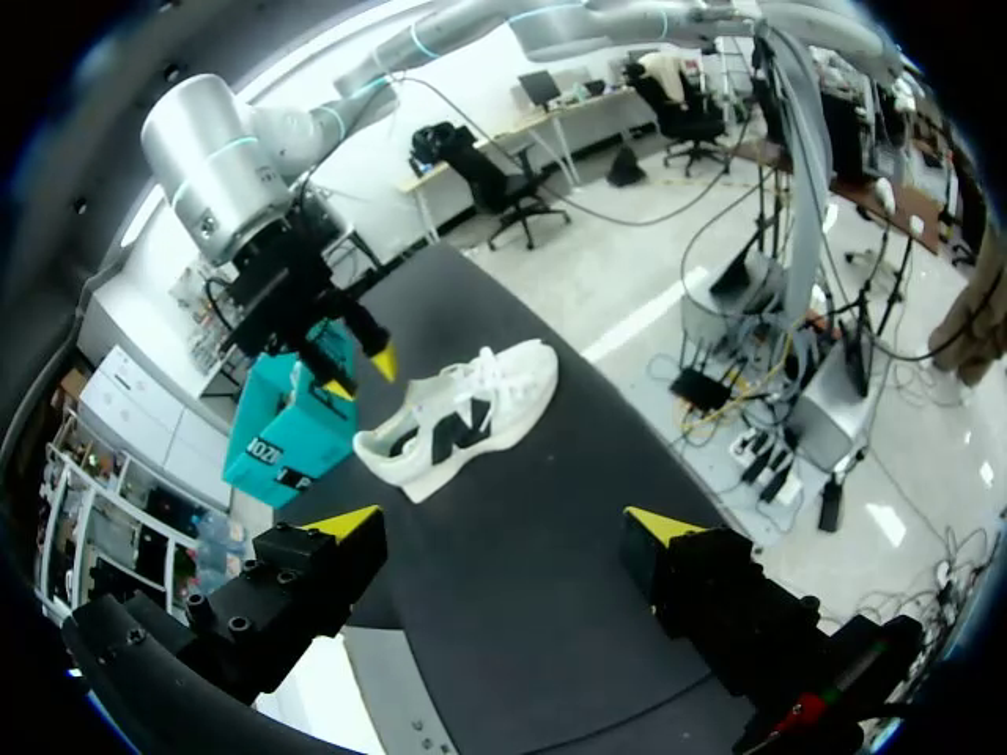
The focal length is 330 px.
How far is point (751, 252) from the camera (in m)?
0.937
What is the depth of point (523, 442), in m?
0.426
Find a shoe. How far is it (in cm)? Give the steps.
Location: (466, 412)
Opposite edges: (369, 469), (555, 357)
Apparent size = sqrt((555 - 369)**2 + (469 - 357)**2) = 217 px
Physical size ~ 27.6 cm
Distance from the camera = focal length * physical size / apparent size = 330 * 27.6 / 217 = 42.0 cm
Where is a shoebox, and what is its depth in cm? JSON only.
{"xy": [295, 428], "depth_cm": 48.2}
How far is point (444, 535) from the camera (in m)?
0.393
